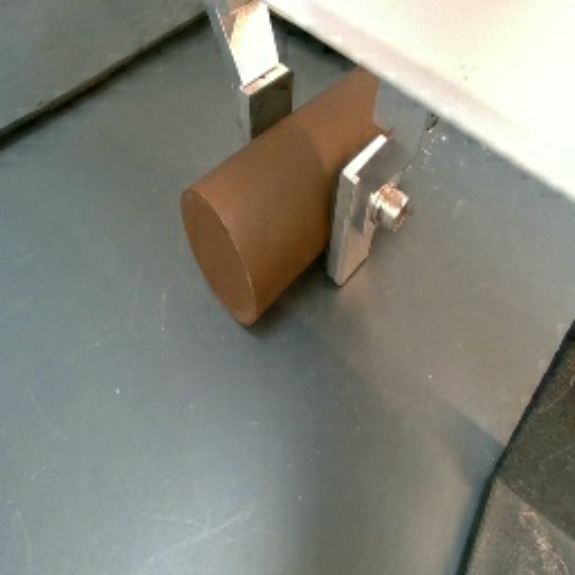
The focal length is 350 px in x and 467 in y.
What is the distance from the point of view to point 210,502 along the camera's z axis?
101 millimetres

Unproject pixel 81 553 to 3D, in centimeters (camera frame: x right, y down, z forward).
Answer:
(-5.4, 5.4, 9.5)

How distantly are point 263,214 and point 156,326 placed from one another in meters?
0.052

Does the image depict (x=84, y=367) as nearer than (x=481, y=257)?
Yes

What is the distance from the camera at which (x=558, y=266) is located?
0.467 ft

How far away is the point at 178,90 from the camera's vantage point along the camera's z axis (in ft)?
0.713

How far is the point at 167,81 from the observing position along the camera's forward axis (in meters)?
0.223

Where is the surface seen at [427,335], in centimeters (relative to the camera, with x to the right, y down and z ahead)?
(5.3, 1.2, 12.7)

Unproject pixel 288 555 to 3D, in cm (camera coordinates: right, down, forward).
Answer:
(0.2, 5.4, 9.4)

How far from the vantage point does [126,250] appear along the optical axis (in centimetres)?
15.1

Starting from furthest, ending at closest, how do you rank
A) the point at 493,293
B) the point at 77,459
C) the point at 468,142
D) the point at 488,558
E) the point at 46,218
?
the point at 468,142, the point at 46,218, the point at 493,293, the point at 77,459, the point at 488,558

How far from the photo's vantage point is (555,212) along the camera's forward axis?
158mm

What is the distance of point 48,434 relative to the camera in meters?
0.112

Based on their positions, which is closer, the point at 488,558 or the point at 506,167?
the point at 488,558

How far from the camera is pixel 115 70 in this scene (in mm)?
231

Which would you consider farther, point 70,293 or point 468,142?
point 468,142

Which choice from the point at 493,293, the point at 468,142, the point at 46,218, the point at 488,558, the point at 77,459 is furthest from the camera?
the point at 468,142

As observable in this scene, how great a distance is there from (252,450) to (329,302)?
51mm

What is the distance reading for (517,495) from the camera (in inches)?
3.69

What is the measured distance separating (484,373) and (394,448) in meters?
0.039

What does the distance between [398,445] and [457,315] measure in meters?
0.048

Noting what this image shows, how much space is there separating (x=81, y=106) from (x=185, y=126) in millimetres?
69

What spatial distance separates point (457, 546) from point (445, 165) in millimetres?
134
